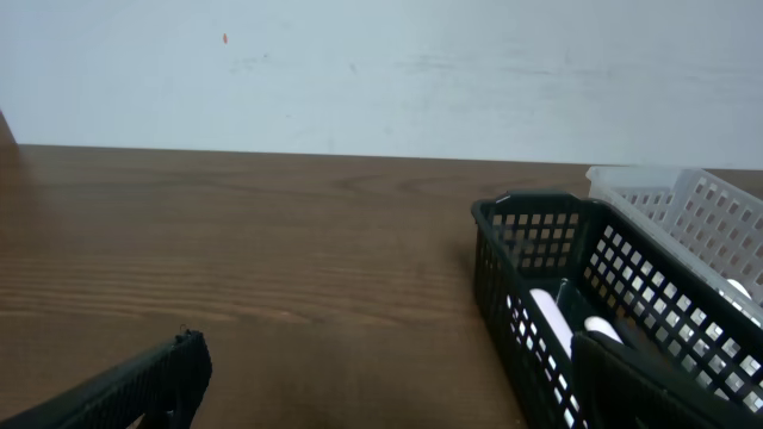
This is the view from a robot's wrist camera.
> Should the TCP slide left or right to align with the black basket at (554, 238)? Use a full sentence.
To line up with the black basket at (554, 238), the gripper must shift right.
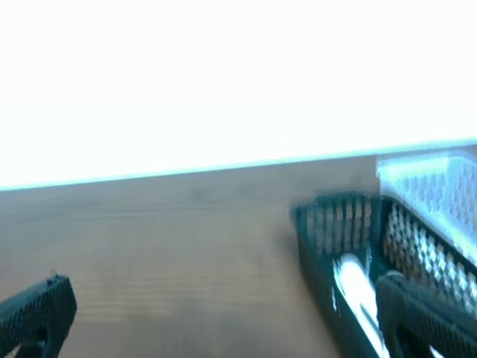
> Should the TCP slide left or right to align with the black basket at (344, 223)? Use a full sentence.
To line up with the black basket at (344, 223), the gripper must shift right.
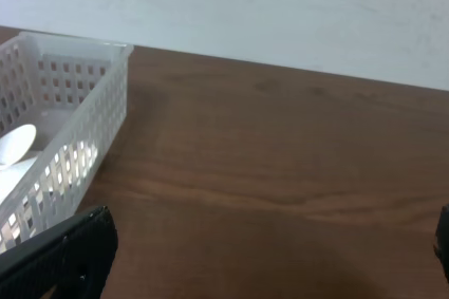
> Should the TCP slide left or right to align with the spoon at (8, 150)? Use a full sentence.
To line up with the spoon at (8, 150), the gripper must shift left.
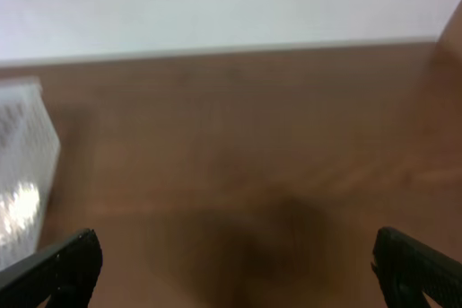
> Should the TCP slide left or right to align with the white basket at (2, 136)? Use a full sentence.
To line up with the white basket at (2, 136), the gripper must shift left.
